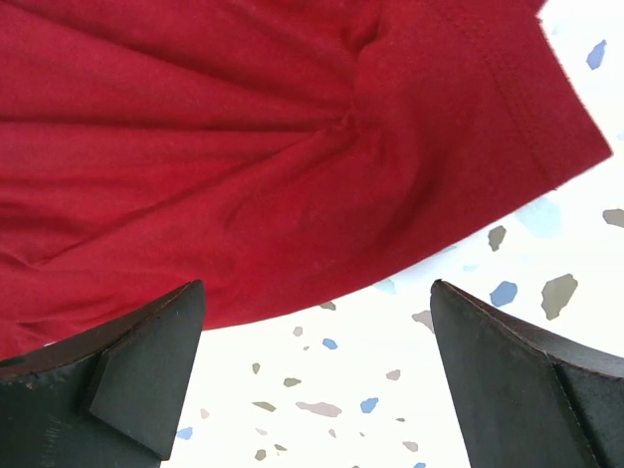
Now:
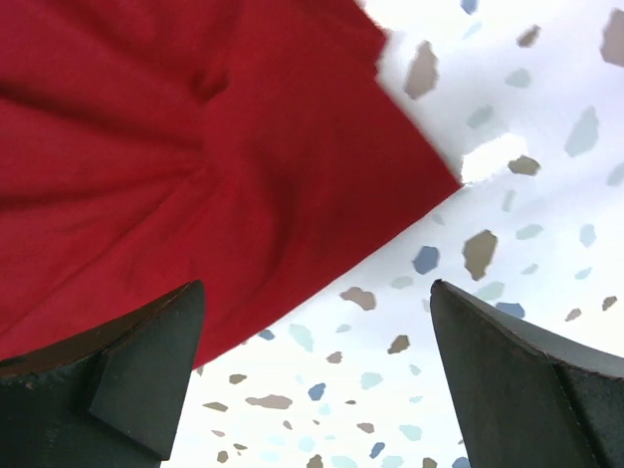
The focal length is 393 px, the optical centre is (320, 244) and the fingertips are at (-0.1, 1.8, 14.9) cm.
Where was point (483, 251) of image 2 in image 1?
[561, 293]
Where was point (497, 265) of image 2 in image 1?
[571, 307]
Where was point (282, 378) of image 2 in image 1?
[335, 387]
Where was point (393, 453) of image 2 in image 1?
out of view
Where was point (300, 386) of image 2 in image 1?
[352, 398]
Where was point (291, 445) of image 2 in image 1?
[331, 453]
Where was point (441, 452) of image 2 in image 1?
out of view
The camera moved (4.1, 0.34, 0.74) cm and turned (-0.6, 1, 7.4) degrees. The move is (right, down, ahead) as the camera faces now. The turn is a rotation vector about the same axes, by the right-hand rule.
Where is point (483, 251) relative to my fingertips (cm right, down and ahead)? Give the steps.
In image 1: (561, 293)
Lens distortion: small
With the camera's turn undone = (561, 293) rotated by (0.6, -1, -7.4) degrees = (555, 258)
Parallax in x = 555 - 483 = 72 px
Pixels from centre = 555 - 320 = 235 px
Depth = (focal length * move right - pixels from centre * move ahead) / parallax = (393 * 4.1 - 235 * 0.74) / 72 = (1611.3 - 173.9) / 72 = 1437.4 / 72 = 20.0 cm
Right of the camera = (x - centre x) * depth / focal length = (483 - 320) * 20.0 / 393 = 8.3 cm
Down from the camera = (y - centre y) * depth / focal length = (251 - 244) * 20.0 / 393 = 0.4 cm
From the fingertips = (right, down, depth) - fingertips = (8.3, 0.4, 20.0) - (-0.1, 1.8, 14.9) = (8.4, -1.4, 5.1) cm
Would closing now pinch that exact spot? no
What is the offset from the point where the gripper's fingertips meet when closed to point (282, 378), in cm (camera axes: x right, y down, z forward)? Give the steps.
In image 1: (335, 387)
Lens distortion: small
With the camera's turn undone = (335, 387) rotated by (0.6, -1, -7.4) degrees = (346, 380)
Parallax in x = 346 - 282 = 64 px
Pixels from centre = 346 - 320 = 26 px
Depth = (focal length * move right - pixels from centre * move ahead) / parallax = (393 * 4.1 - 26 * 0.74) / 64 = (1611.3 - 19.24) / 64 = 1592.06 / 64 = 24.9 cm
Right of the camera = (x - centre x) * depth / focal length = (282 - 320) * 24.9 / 393 = -2.4 cm
Down from the camera = (y - centre y) * depth / focal length = (378 - 244) * 24.9 / 393 = 8.5 cm
From the fingertips = (right, down, depth) - fingertips = (-2.4, 8.5, 24.9) - (-0.1, 1.8, 14.9) = (-2.3, 6.7, 10.0) cm
Would closing now pinch that exact spot? no
